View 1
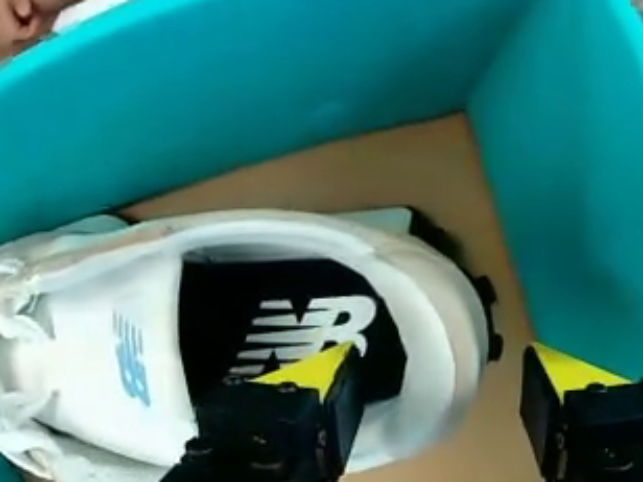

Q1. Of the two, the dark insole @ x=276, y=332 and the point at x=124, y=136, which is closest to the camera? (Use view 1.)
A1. Closer: the point at x=124, y=136

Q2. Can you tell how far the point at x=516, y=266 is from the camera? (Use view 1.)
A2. The point at x=516, y=266 sits about 0.201 meters away.

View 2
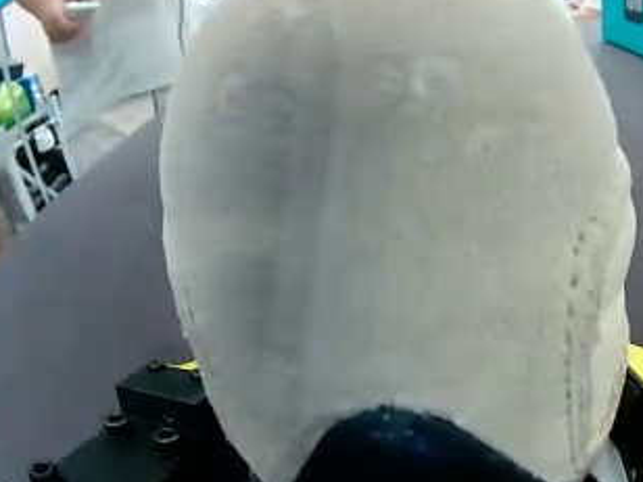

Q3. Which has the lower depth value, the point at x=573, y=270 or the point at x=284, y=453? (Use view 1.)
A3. Going with the point at x=284, y=453.

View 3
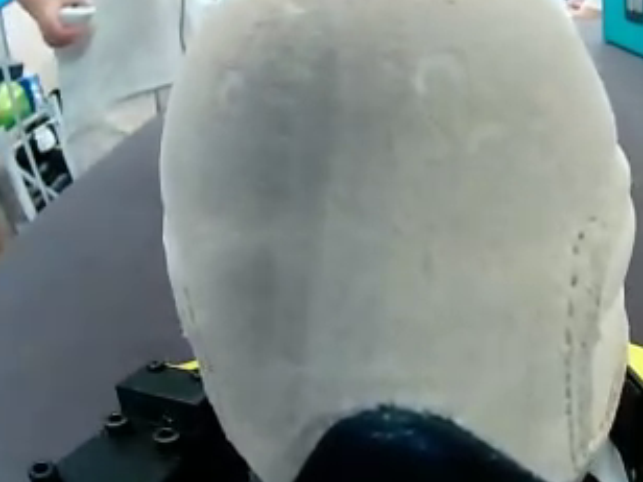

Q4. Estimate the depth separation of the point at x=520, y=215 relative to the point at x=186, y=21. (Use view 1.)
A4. Around 0.086 meters deeper.

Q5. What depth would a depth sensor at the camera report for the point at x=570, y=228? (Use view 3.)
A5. Close to 0.049 meters.

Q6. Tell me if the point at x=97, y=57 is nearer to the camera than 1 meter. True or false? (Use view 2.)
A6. True

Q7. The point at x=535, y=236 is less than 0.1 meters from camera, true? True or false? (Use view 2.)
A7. True

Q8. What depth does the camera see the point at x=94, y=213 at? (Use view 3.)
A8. 0.326 meters from the camera.

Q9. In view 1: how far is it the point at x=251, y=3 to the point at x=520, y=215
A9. That's roughly 0.144 meters.

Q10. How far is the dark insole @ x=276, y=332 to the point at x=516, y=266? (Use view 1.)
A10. The distance is about 0.120 meters.

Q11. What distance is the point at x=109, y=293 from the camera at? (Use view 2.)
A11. It's about 0.225 meters away.

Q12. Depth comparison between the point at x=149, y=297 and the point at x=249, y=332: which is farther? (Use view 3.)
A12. The point at x=149, y=297, it's more distant.

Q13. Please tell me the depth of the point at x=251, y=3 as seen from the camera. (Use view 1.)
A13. Around 0.092 meters.

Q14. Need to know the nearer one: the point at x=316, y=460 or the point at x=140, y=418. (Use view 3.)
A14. the point at x=316, y=460

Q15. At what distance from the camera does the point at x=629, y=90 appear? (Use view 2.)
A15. Somewhere near 0.303 meters.

